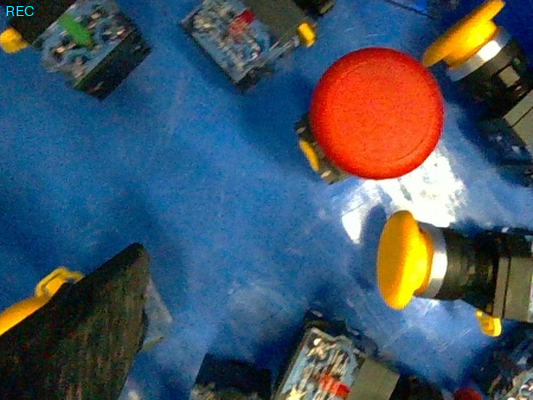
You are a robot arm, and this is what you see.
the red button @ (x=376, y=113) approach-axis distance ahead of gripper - 42 mm
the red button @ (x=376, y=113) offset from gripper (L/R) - 13 mm to the right
